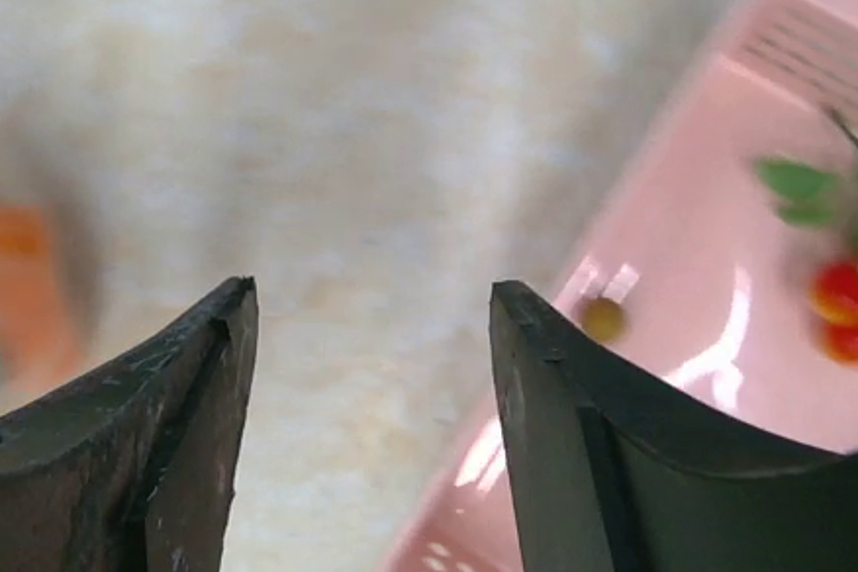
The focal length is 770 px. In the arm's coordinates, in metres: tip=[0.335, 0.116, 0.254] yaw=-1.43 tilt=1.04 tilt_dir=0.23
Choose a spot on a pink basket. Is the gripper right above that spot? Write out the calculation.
Pink basket: pixel (688, 241)
Where the gripper would land: (456, 294)
Error right in the picture ~ 0.112 m
Error up in the picture ~ 0.025 m
Picture right, in the arm's axes = (cos(yaw), sin(yaw)) = (cos(-1.43), sin(-1.43)) = (0.140, -0.990)
Picture up, in the arm's axes = (-sin(yaw), cos(yaw)) = (0.990, 0.140)
Move = error right * picture right + error up * picture up = 0.112 * (0.140, -0.990) + 0.025 * (0.990, 0.140) = (0.040, -0.107) m
New position = tip + move = (0.335, 0.116) + (0.040, -0.107) = (0.375, 0.009) m
Distance to move = sqrt(0.040**2 + (-0.107)**2) = 0.114 m
Lined up (within 0.02 m)? 0.114 >= 0.02, so no
